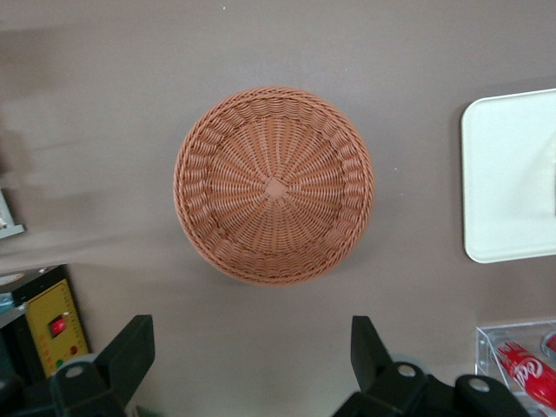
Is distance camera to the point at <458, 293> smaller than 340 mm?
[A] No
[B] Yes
A
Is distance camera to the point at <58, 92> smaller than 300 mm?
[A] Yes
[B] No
B
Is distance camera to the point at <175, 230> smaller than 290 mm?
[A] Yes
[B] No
B
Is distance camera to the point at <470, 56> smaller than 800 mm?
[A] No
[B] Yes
B
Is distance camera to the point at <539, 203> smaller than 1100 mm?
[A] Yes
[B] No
A
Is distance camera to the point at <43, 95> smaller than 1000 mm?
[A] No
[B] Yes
B
